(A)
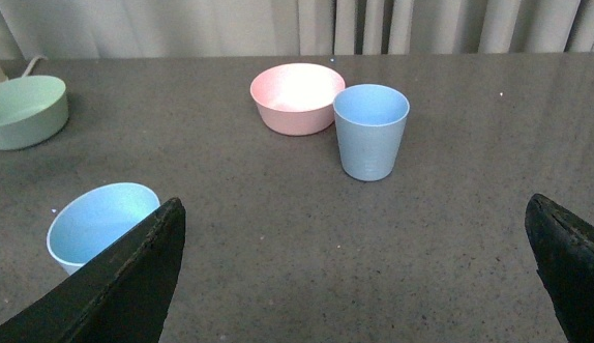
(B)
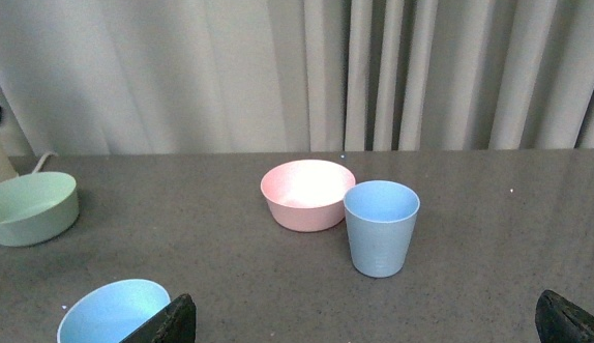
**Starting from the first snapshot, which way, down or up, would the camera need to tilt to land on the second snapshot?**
Up

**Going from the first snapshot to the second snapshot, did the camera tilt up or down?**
Up

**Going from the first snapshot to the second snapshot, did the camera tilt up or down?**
Up

